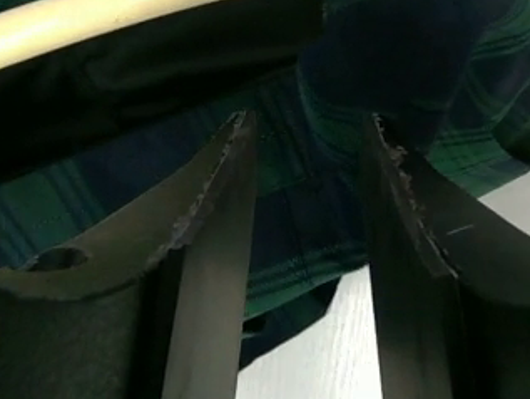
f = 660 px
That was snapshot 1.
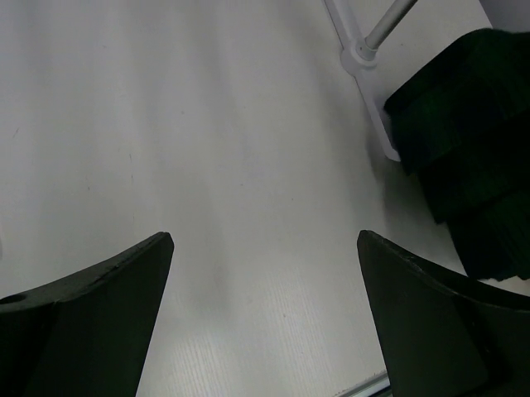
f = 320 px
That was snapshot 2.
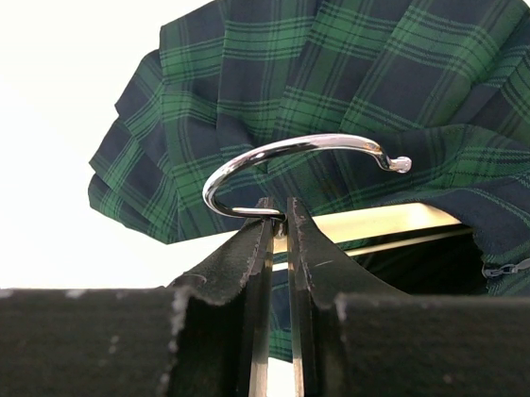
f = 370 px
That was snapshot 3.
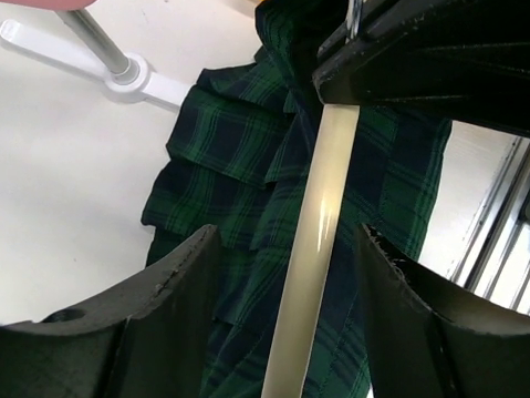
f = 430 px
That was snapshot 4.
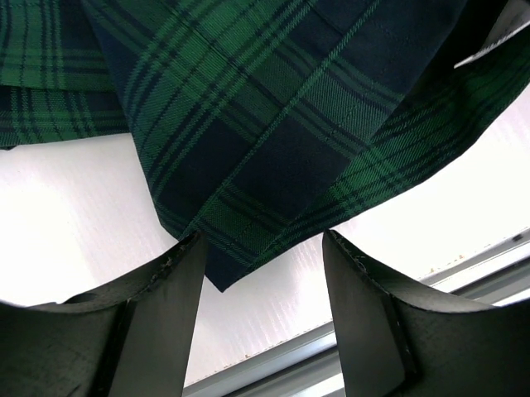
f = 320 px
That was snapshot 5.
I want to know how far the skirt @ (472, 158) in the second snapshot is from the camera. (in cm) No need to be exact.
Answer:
36
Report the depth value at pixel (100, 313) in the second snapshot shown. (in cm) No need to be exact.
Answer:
9
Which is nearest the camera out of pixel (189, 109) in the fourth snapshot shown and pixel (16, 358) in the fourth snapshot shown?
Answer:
pixel (16, 358) in the fourth snapshot shown
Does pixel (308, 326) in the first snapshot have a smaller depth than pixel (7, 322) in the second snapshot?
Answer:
No
